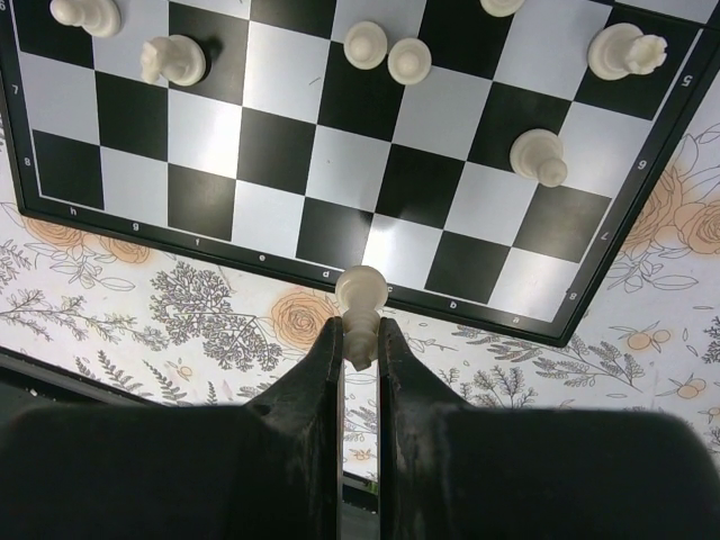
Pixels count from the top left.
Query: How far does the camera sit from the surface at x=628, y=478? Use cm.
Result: 3.0 centimeters
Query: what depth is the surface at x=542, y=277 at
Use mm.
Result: 202 millimeters
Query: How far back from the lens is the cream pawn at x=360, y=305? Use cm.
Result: 15.5 centimeters
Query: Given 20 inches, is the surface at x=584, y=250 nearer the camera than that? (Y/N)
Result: Y
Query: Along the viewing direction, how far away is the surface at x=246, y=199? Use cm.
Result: 19.9 centimeters
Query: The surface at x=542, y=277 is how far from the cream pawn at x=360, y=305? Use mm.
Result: 96 millimeters
